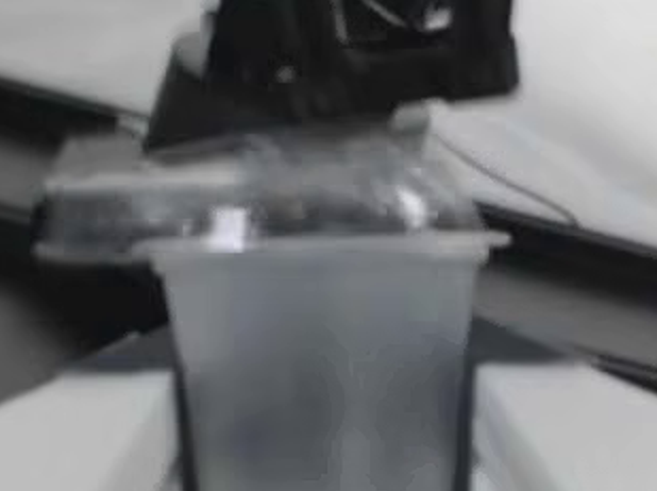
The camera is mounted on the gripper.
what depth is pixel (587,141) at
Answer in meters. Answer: About 0.840 m.
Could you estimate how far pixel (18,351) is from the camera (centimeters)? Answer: About 50.5 cm.
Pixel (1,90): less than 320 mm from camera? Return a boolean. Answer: False
